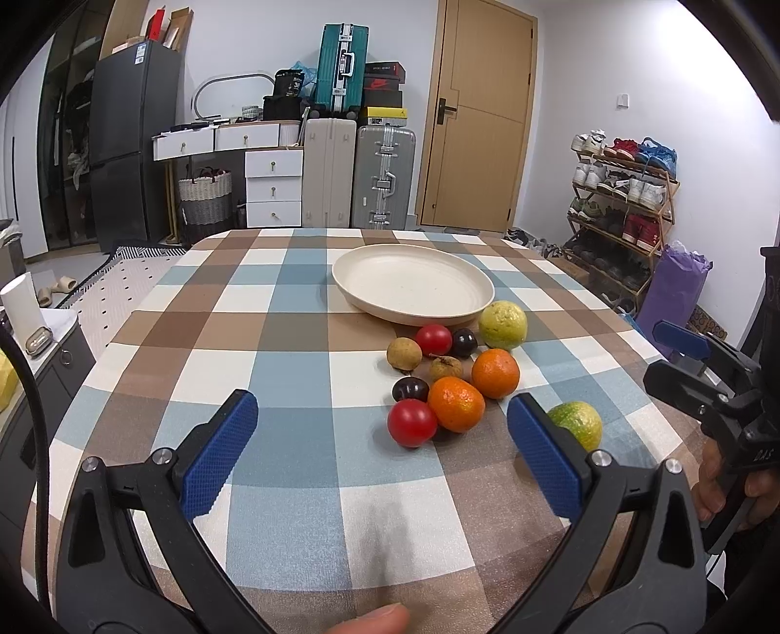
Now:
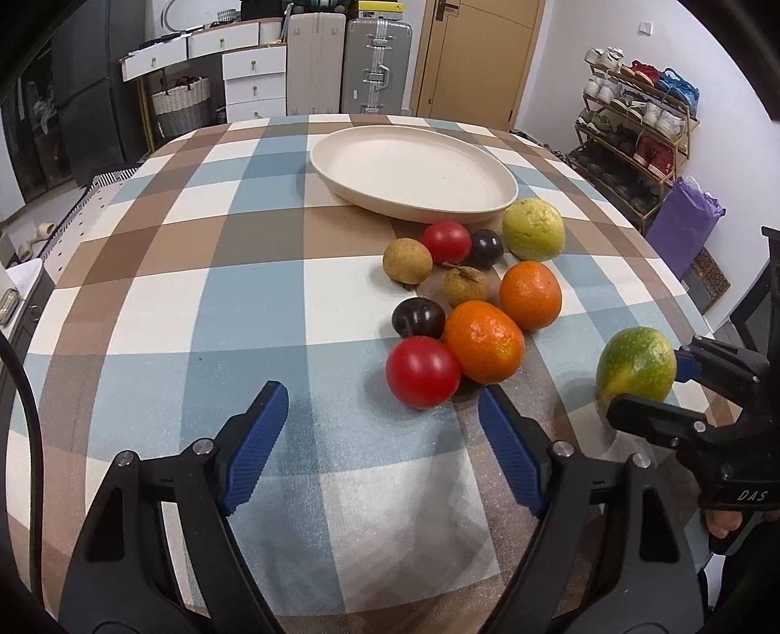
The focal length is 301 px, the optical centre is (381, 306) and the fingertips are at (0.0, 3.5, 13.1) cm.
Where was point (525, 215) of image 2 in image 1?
[493, 315]
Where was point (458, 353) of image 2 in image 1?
[435, 409]
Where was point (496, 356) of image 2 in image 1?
[460, 409]
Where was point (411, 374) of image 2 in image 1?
[403, 422]
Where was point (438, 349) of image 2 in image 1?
[422, 406]
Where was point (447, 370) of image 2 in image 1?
[428, 420]
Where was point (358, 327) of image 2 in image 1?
[368, 398]
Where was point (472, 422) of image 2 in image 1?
[448, 459]
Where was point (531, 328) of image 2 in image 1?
[497, 397]
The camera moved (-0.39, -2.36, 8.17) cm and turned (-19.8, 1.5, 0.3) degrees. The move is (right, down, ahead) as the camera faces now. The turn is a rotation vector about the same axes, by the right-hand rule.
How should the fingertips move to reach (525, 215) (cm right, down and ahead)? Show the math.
In image 1: (493, 315)
Lens distortion: too large to triangulate
Depth by eye ~ 22.3 cm
Right of the camera ~ 12.0 cm
Down from the camera ~ -7.6 cm
Offset = (right, down, depth) - fingertips = (12.0, -7.6, 22.3) - (0.0, 3.5, 13.1) = (12.0, -11.1, 9.2) cm
If I closed now, would that point be between the fingertips? no
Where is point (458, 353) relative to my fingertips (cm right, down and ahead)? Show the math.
In image 1: (435, 409)
Lens distortion: too large to triangulate
Depth by eye ~ 15.2 cm
Right of the camera ~ 4.0 cm
Down from the camera ~ 2.5 cm
Offset = (right, down, depth) - fingertips = (4.0, 2.5, 15.2) - (0.0, 3.5, 13.1) = (4.0, -1.0, 2.1) cm
If I closed now, would that point be between the fingertips? no
